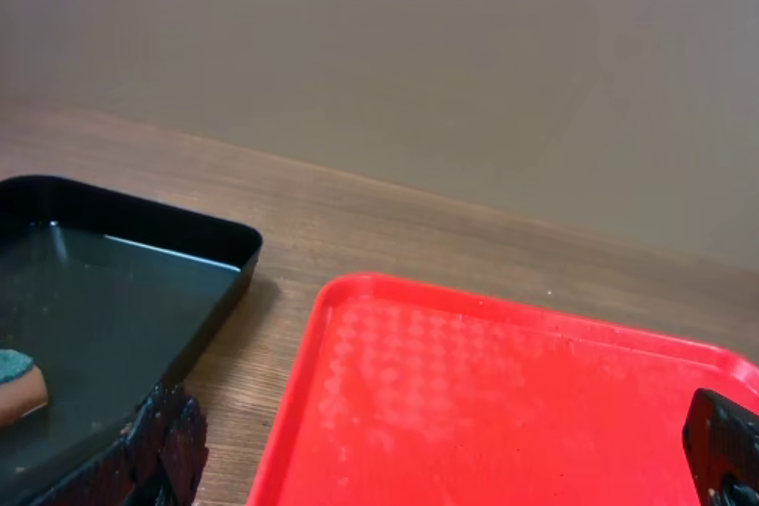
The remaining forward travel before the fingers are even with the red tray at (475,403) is 17.9cm.
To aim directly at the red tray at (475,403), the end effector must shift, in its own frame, down.
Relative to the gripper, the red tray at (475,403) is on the right.
